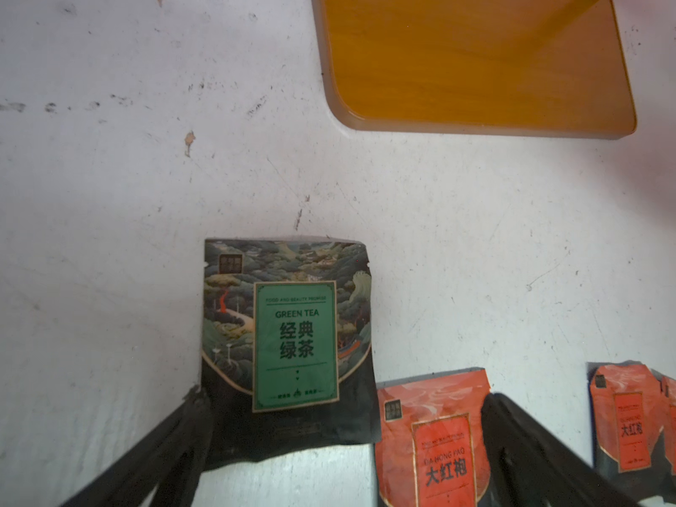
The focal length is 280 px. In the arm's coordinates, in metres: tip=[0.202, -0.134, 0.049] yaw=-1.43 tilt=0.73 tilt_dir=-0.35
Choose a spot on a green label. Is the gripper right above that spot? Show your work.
Green label: at (295, 309)
Spot straight below the gripper: (314, 380)
Gap right in the image ≈ -0.010 m
Gap up in the image ≈ 0.030 m
Image right, in the arm's axes = (cos(yaw), sin(yaw)) = (cos(-1.43), sin(-1.43)) = (0.140, -0.990)
Image up, in the arm's axes = (-sin(yaw), cos(yaw)) = (0.990, 0.140)
Move = gap right * image right + gap up * image up = -0.010 * (0.140, -0.990) + 0.030 * (0.990, 0.140) = (0.028, 0.014) m
Target = tip + move = (0.202, -0.134) + (0.028, 0.014) = (0.230, -0.120) m
Distance to move = sqrt(0.028^2 + 0.014^2) = 0.031 m
Lined up (within 0.02 m)? 0.031 >= 0.02, so no
